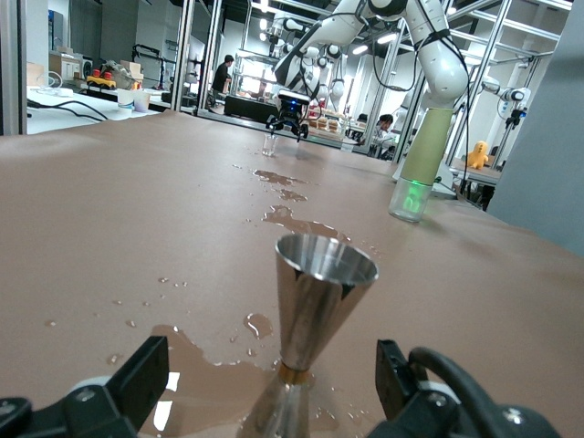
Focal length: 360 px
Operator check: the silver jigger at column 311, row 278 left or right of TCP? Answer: Right, that's it.
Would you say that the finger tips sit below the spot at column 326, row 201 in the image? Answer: Yes.
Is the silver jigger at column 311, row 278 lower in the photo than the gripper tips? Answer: No.
